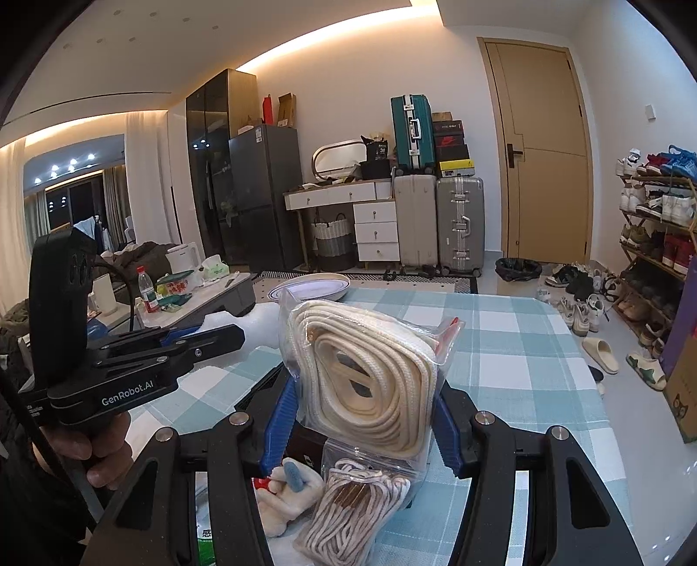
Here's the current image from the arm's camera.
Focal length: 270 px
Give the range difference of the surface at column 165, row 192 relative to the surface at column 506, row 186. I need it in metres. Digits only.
0.78
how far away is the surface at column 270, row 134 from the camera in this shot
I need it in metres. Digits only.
2.02
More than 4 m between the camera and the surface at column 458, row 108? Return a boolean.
False
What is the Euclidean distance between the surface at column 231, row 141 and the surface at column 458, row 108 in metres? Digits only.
2.17
